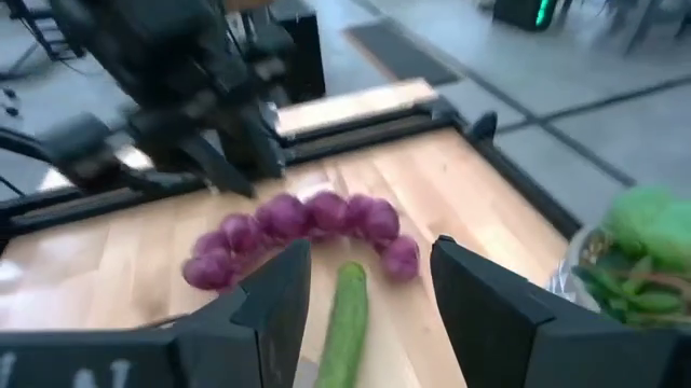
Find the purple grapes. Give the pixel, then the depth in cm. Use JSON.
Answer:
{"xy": [306, 226], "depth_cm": 41.9}

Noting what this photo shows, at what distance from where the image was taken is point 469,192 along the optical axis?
0.502 m

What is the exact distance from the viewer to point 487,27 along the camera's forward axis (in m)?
3.300

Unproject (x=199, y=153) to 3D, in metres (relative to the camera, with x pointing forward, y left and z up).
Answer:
(0.245, 0.101, 0.027)

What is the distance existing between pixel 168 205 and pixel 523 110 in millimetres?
2257

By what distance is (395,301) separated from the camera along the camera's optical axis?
38.5 centimetres

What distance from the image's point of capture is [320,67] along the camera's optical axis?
2.264m

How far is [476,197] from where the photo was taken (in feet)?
1.613

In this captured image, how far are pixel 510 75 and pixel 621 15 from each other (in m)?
1.325

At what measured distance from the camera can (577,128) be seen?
2.054 meters

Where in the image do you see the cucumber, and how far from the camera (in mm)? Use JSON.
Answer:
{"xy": [343, 320], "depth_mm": 340}

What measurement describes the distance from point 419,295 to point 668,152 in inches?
87.71

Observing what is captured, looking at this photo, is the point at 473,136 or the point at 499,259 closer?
the point at 499,259

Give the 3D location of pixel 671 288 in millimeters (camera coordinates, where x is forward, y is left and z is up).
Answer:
(221, -207, -62)

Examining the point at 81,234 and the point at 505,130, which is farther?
the point at 505,130

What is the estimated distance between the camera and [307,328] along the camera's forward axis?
0.372 m

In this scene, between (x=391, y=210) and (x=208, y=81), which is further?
(x=391, y=210)

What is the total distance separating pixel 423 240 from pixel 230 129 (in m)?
0.289

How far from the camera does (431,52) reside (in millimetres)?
2905
